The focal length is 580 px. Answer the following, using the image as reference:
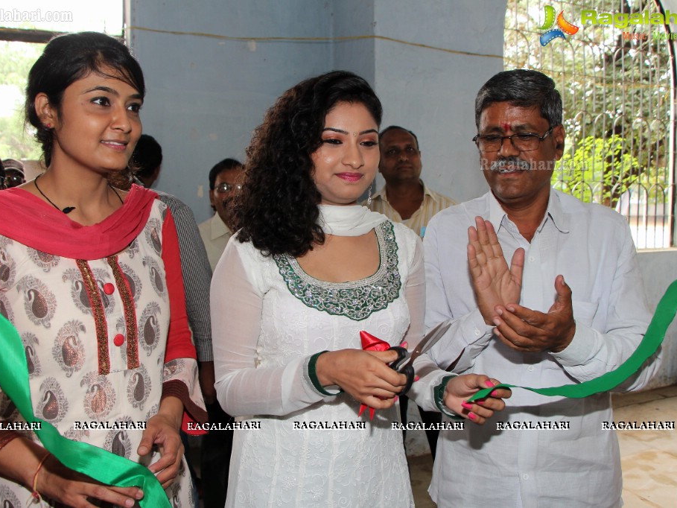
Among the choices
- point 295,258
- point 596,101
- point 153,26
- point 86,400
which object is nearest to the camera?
point 86,400

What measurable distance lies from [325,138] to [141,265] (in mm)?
611

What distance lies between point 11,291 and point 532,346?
1245 millimetres

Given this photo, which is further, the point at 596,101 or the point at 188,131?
the point at 596,101

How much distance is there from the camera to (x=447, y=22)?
15.2 feet

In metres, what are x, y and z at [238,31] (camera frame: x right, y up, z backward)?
(-0.78, 1.73, -4.55)

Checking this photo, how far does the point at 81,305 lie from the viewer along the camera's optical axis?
137 centimetres

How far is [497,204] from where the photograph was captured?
1862mm

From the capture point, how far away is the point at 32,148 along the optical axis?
2147 millimetres

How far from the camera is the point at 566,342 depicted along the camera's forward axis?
1.52 metres

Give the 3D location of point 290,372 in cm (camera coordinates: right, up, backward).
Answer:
(-12, -30, -148)

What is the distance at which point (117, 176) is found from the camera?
2129 millimetres

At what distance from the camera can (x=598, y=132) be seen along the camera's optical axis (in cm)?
570

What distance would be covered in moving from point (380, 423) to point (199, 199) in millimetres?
3181

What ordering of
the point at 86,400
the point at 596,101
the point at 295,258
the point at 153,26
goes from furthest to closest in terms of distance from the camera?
the point at 596,101 > the point at 153,26 > the point at 295,258 > the point at 86,400

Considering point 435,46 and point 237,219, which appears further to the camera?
point 435,46

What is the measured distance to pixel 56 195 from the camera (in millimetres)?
1435

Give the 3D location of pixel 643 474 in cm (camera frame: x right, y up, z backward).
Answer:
(212, -153, -407)

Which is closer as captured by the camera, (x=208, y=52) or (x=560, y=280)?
(x=560, y=280)

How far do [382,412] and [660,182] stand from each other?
559 cm

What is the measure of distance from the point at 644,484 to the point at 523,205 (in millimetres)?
3055

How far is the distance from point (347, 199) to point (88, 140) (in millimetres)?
699

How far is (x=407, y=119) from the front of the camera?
4495 millimetres
